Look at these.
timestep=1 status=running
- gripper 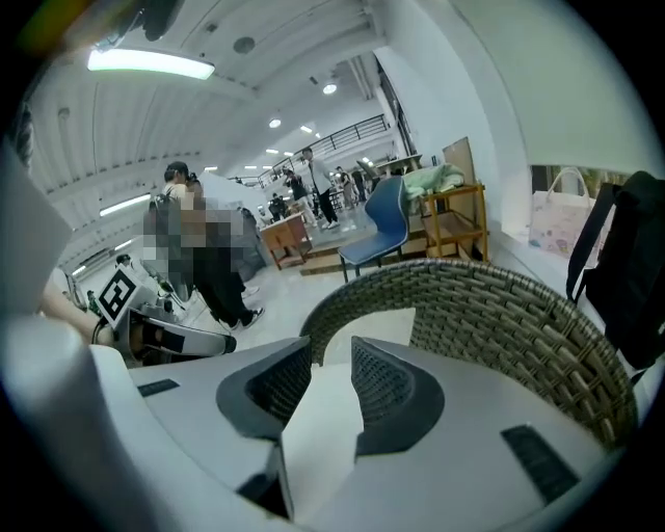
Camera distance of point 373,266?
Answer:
Roughly 1.59 m.
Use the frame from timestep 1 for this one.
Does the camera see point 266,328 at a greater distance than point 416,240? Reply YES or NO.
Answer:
NO.
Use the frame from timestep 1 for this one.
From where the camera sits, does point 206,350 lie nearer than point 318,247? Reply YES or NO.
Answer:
YES.
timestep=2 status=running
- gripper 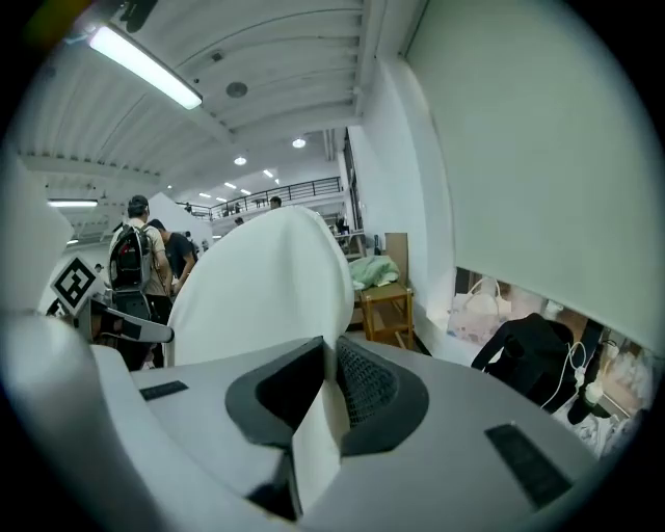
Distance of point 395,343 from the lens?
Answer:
About 1.25 m.
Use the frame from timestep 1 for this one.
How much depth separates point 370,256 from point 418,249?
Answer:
The gap is 0.53 m.
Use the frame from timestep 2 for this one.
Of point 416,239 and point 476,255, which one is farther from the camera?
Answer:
Point 416,239 is further.
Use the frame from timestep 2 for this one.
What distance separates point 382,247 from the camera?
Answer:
About 2.02 m.
